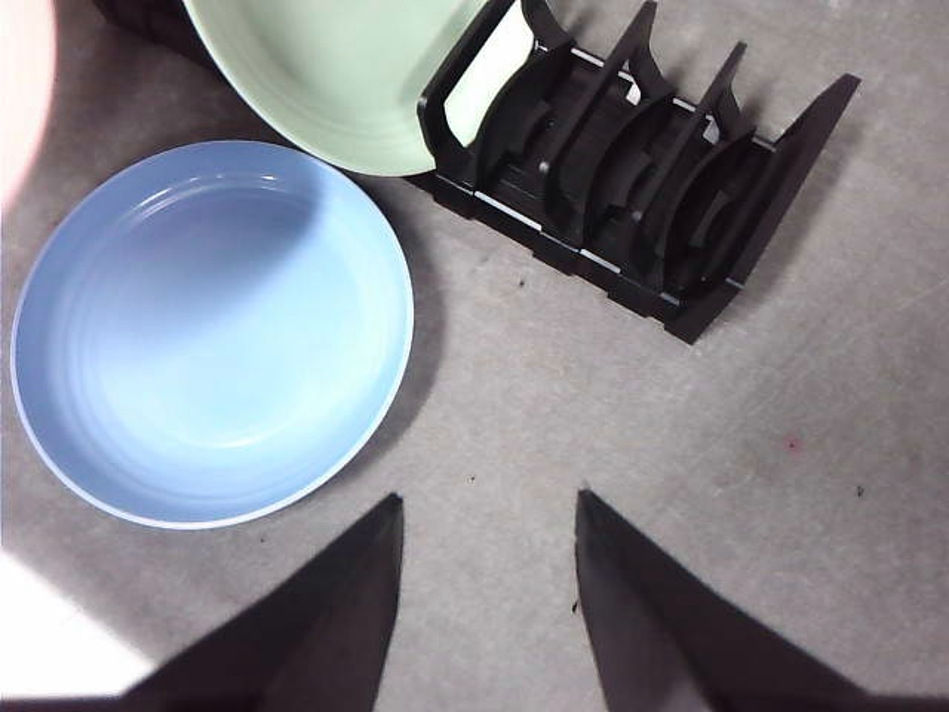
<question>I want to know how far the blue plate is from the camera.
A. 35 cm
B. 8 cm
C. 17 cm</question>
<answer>A. 35 cm</answer>
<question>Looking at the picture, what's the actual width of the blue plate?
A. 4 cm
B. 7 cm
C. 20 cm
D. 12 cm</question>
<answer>C. 20 cm</answer>
